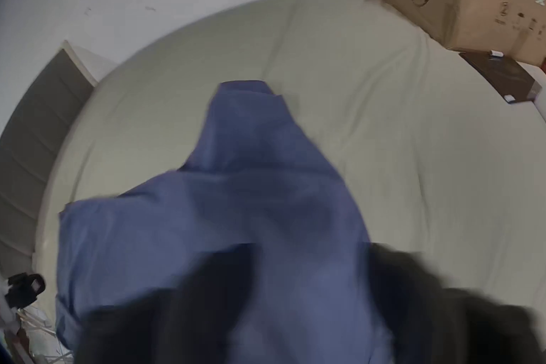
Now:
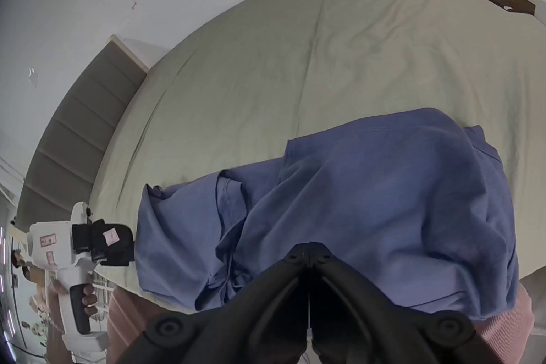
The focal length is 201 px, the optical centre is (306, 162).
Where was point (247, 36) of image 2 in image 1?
[170, 100]
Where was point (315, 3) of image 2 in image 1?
[258, 58]
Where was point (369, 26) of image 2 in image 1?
[312, 141]
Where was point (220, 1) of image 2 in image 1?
[171, 16]
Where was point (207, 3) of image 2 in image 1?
[157, 18]
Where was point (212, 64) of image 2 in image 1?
[130, 135]
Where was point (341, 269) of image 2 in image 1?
on the gripper
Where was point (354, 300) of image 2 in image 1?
on the gripper
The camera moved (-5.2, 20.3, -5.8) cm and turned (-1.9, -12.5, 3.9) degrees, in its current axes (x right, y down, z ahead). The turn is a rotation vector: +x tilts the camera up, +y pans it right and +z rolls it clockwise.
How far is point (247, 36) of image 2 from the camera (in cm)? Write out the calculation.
Match in image 1: (170, 100)
Lens distortion: too large to triangulate
Estimated depth ≈ 44.1 cm
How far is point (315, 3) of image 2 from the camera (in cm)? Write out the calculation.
Match in image 1: (258, 58)
Lens distortion: too large to triangulate
Estimated depth ≈ 41.6 cm
